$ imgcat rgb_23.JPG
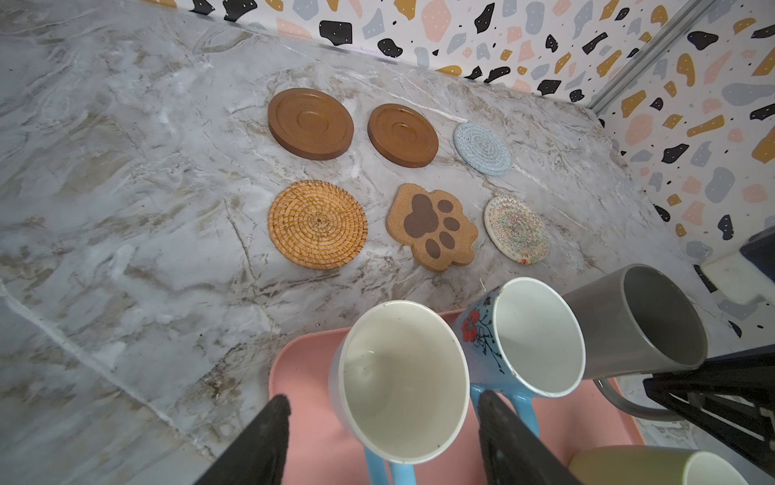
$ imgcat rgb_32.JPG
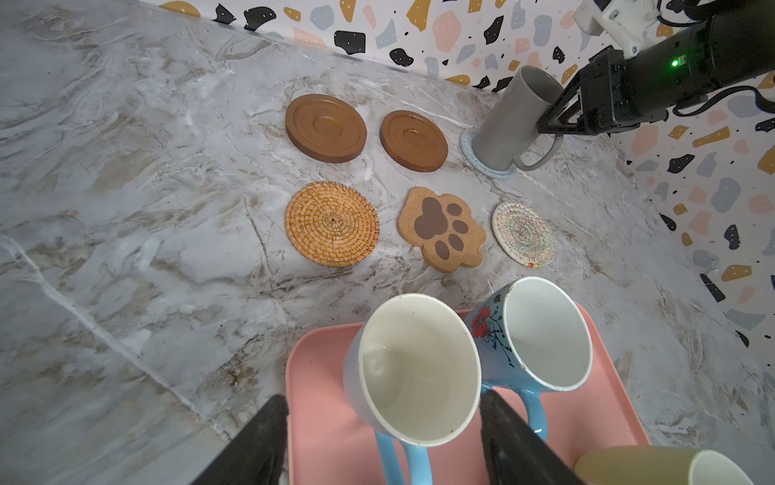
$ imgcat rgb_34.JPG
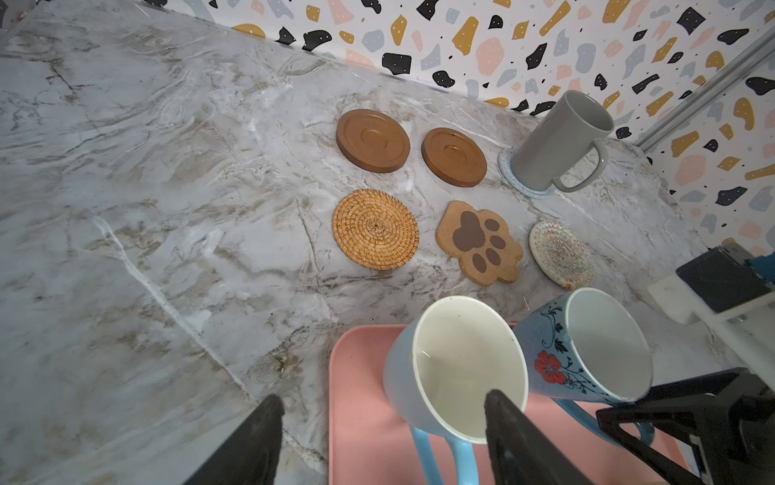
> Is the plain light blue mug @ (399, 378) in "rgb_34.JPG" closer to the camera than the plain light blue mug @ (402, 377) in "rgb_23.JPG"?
Yep.
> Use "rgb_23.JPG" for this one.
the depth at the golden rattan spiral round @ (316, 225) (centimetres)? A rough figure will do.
Approximately 30 centimeters.
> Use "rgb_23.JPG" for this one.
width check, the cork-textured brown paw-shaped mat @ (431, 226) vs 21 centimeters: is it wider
Nope.
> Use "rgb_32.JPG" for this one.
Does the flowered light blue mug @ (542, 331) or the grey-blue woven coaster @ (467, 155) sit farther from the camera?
The grey-blue woven coaster.
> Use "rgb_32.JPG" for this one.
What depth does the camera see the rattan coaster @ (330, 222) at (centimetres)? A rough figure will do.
Approximately 31 centimeters.
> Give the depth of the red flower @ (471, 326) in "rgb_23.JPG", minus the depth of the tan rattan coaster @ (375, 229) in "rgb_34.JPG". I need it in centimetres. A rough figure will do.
-11 centimeters.
